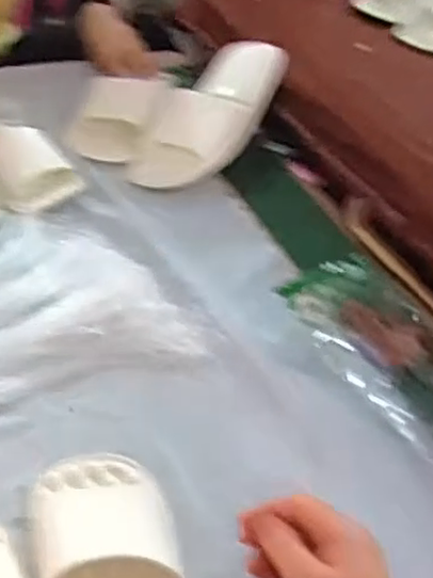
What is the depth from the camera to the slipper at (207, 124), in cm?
88.1
